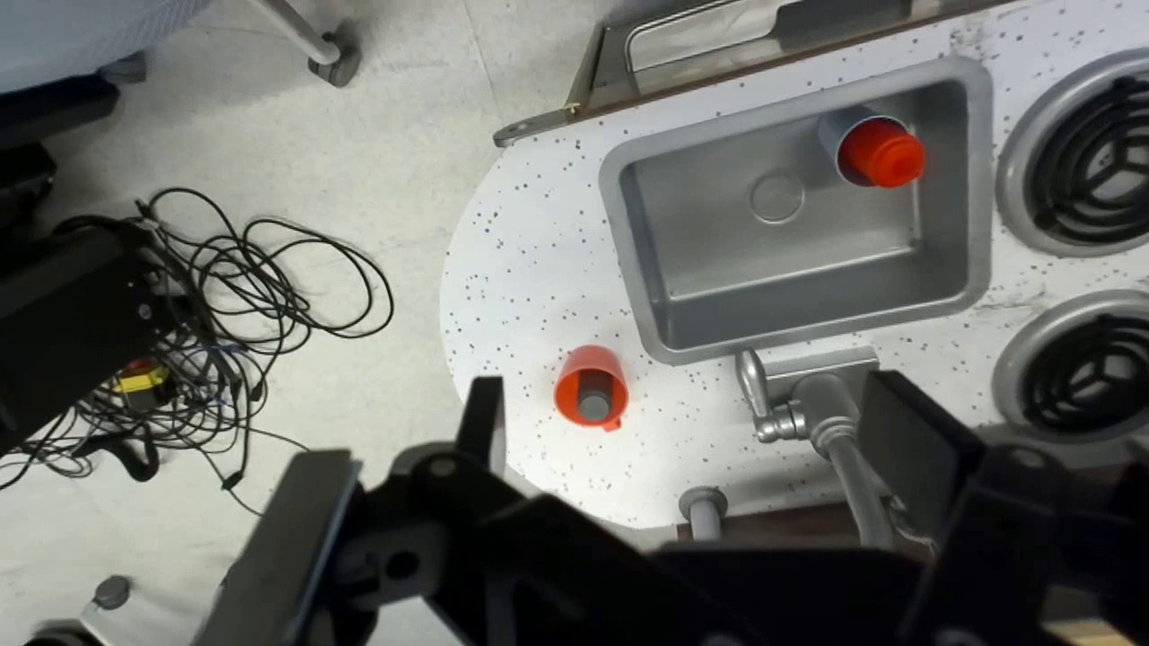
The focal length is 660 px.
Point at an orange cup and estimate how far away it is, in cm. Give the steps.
Position in the image: (592, 396)
Edges: (559, 376), (628, 397)
Size in pixels = sqrt((628 - 559)^2 + (397 - 376)^2) = 72 px
Real size: about 5.5 cm
Distance from the camera = focal length * real size / size in pixels = 660 * 5.5 / 72 = 50.4 cm
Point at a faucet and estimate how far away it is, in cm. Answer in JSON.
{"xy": [815, 415], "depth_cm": 46.9}
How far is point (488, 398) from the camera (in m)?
0.138
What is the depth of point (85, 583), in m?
1.684
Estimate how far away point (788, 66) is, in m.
0.415
